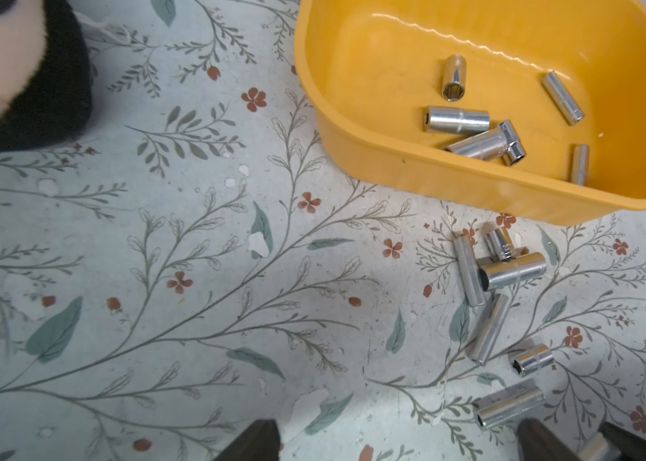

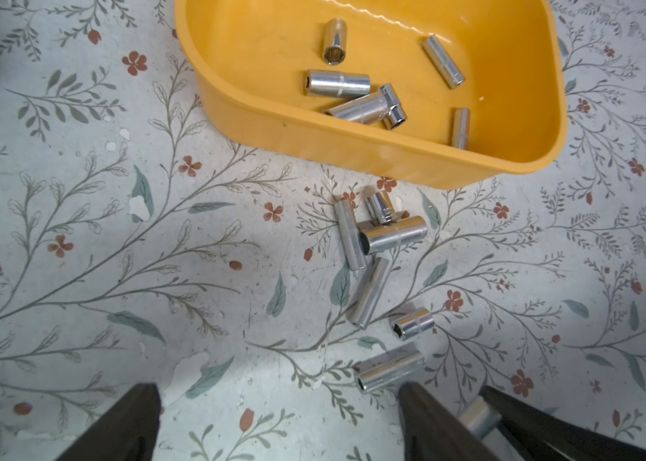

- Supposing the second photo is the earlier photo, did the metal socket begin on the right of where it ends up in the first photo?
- No.
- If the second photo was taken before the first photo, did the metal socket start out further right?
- No.
